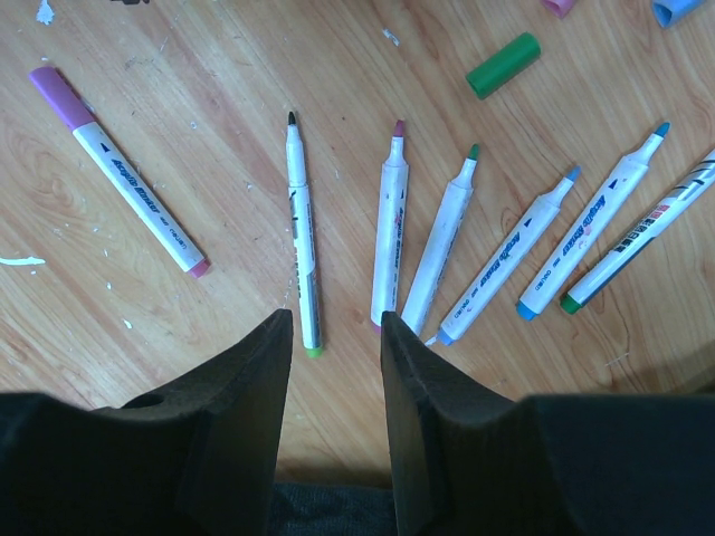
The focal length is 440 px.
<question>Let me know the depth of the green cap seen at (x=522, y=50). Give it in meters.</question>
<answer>0.183 m</answer>
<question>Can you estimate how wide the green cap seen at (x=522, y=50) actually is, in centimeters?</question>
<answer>1.2 cm</answer>
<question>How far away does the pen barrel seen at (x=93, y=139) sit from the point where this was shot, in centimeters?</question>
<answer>21.1 cm</answer>
